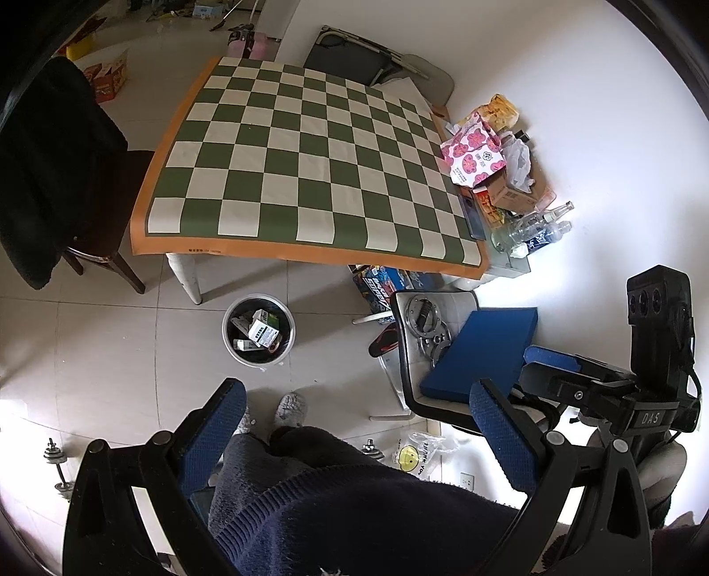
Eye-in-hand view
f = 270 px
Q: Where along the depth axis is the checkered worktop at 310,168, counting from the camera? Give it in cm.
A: 56.3 cm
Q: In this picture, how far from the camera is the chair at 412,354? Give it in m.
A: 0.888 m
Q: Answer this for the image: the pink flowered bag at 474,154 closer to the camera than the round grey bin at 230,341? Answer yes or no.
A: yes
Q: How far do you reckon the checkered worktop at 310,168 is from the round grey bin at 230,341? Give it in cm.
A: 60.2 cm
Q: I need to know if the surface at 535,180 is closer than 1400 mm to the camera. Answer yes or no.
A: yes
